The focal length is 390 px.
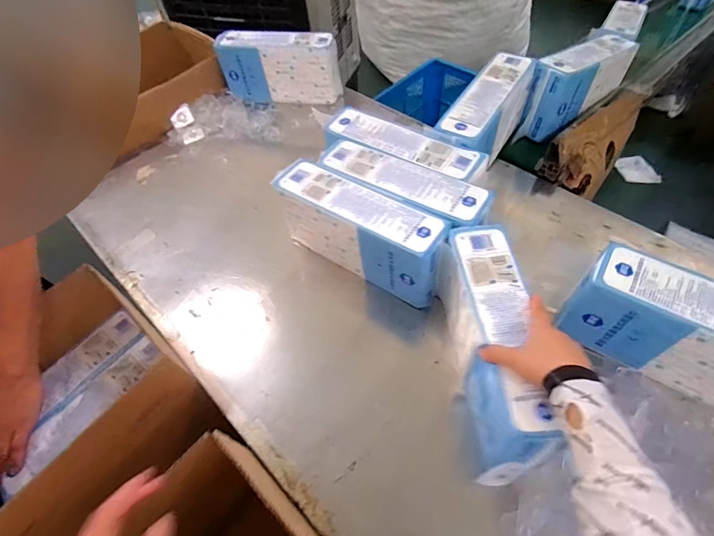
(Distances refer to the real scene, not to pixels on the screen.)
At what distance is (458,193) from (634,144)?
220.3 centimetres

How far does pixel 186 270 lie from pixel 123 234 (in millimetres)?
192

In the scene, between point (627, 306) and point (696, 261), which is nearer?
point (627, 306)

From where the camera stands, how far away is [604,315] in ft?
1.858

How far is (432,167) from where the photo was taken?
69.6 cm

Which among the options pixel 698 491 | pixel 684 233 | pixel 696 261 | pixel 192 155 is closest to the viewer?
pixel 698 491

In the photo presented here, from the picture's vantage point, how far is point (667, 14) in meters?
1.644

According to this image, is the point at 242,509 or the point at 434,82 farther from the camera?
the point at 434,82

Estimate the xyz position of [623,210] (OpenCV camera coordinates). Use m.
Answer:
(1.539, -0.334, 2.271)

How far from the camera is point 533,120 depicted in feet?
2.872

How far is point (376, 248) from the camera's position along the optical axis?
0.635m

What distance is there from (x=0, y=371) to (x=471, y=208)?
75.7 cm

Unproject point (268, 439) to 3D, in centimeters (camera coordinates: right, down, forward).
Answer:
(-13.7, 26.4, 60.4)

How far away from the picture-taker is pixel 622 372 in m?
0.610

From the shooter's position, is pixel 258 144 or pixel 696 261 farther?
pixel 258 144

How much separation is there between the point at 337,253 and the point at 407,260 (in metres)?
0.163

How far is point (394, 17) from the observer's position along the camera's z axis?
6.912 ft

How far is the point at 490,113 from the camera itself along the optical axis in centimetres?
74.0

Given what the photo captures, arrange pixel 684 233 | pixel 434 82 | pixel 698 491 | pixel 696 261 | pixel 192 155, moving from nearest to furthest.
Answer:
1. pixel 698 491
2. pixel 696 261
3. pixel 192 155
4. pixel 684 233
5. pixel 434 82

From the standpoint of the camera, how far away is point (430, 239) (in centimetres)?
60.1

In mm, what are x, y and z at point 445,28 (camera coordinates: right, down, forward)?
(465, -1262, 2067)

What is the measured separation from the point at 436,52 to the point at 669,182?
1424 mm

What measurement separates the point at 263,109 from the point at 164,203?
37.3 cm
